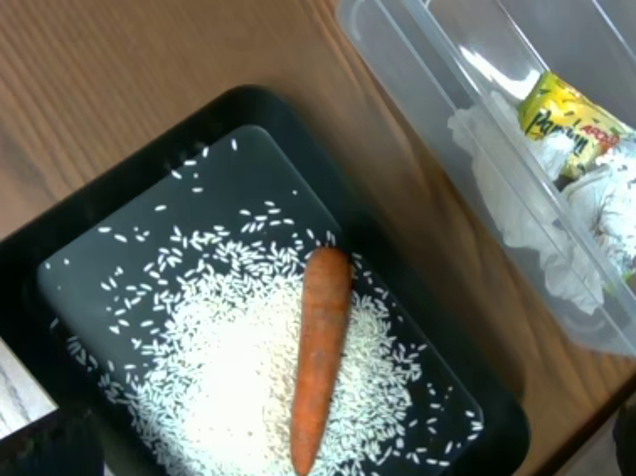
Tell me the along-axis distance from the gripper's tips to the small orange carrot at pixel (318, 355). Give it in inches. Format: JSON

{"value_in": 7.0}

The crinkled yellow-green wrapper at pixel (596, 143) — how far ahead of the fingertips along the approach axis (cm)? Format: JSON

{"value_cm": 27.1}

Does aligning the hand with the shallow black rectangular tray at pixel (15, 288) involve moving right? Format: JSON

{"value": false}

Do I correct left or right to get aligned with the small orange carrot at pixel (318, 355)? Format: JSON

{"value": "left"}

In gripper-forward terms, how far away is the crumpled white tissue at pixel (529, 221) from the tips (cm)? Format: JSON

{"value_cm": 21.6}

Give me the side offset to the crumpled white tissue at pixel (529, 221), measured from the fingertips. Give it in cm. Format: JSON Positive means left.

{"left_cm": -10.0}

